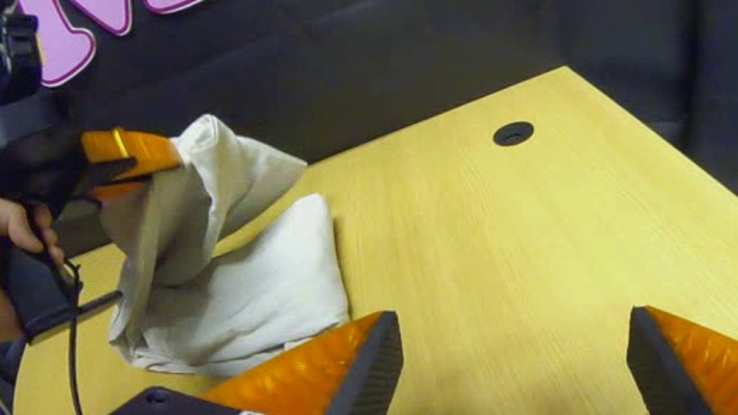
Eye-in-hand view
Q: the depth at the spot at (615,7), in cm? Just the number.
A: 50.8
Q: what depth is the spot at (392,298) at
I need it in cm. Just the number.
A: 42.9
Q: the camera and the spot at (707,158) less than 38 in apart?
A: yes
